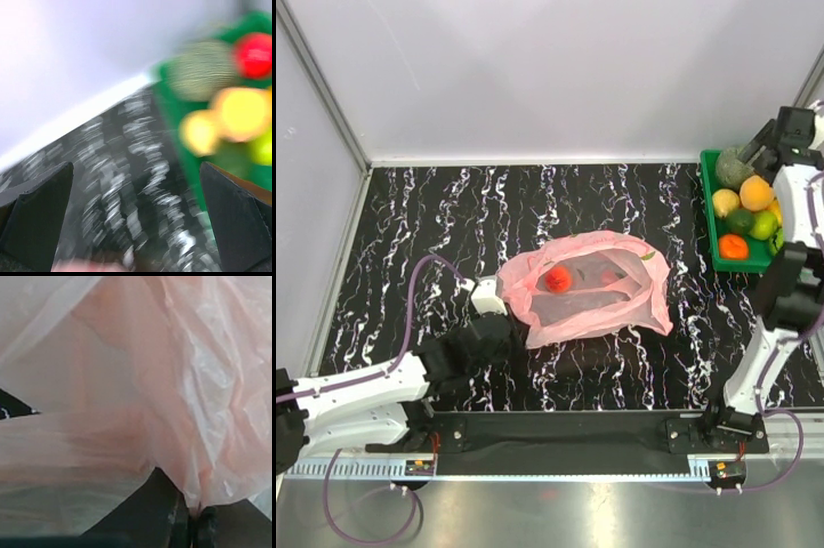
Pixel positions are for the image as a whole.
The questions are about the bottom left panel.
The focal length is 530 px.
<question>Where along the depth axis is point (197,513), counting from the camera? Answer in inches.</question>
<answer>3.8 in</answer>
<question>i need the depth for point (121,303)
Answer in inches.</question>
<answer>6.3 in</answer>
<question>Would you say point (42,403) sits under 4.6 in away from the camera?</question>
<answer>Nope</answer>
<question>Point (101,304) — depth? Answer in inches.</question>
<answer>6.5 in</answer>
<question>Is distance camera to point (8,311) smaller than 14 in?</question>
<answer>Yep</answer>
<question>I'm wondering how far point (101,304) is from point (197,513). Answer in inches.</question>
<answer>3.5 in</answer>
